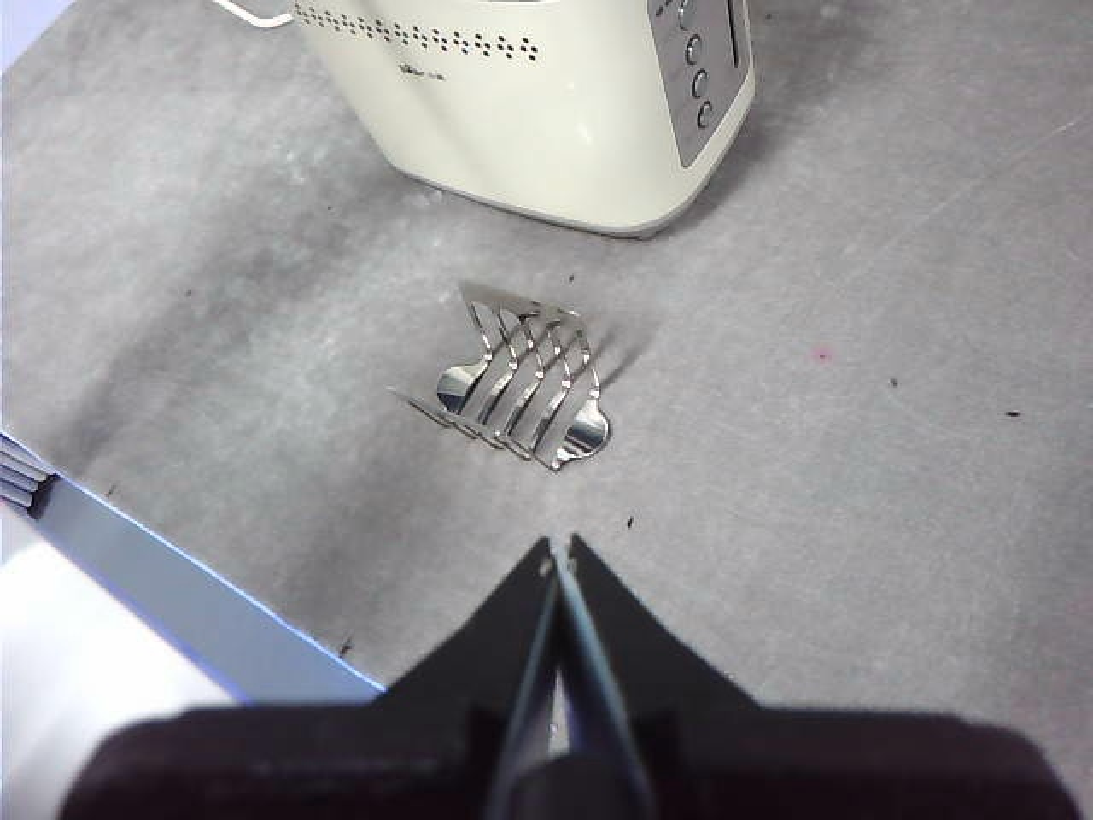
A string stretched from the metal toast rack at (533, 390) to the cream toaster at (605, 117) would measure 152 millimeters.
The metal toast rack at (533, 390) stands 29 millimeters high.
